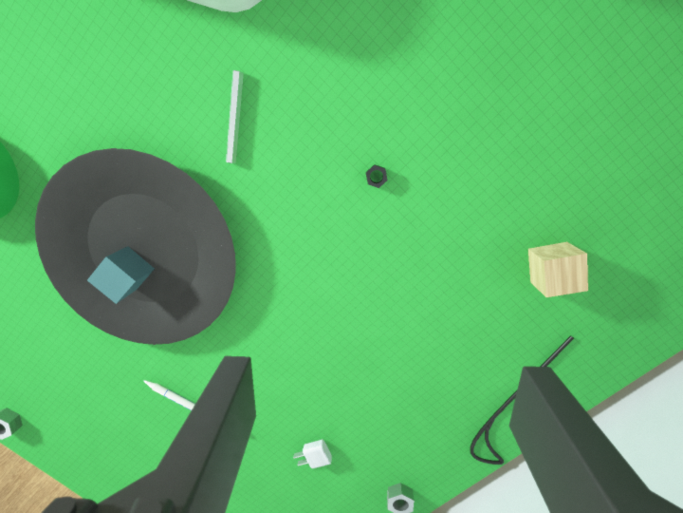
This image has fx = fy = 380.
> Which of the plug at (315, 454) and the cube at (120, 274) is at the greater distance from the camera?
The plug.
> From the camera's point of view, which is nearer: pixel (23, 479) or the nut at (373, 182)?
The nut at (373, 182).
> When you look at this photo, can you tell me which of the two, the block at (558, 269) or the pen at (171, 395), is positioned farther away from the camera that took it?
The pen.
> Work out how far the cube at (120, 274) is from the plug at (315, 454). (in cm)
30.8 centimeters.
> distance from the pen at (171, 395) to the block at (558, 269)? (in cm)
45.4 centimeters.
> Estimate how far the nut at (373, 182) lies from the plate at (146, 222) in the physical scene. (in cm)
24.1 centimeters.
